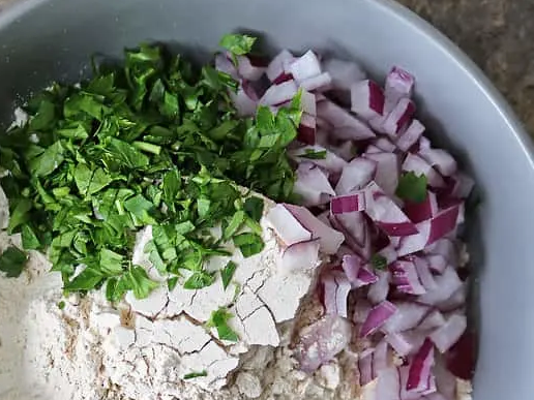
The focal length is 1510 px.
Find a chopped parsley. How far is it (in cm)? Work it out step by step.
Location: (142, 173)
Endpoints: (10, 208), (295, 132)
Size in pixels = sqrt((295 - 10)^2 + (208 - 132)^2) = 295 px
True size: about 9.2 cm
Depth = focal length * true size / size in pixels = 1510 * 9.2 / 295 = 47.1 cm
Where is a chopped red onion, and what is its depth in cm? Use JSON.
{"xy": [371, 228], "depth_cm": 47.9}
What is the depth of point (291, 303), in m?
0.457
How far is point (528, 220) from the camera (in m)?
0.470
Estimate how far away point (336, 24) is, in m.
0.476
